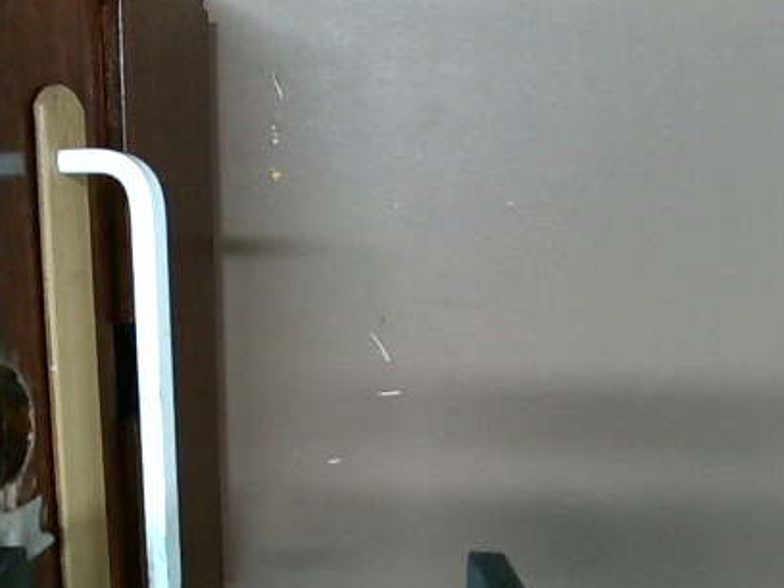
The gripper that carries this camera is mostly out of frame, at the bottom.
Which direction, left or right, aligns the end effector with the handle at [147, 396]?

left

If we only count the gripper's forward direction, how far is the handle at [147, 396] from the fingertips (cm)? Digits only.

7.1

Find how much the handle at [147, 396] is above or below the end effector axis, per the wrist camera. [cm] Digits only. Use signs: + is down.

-2.2

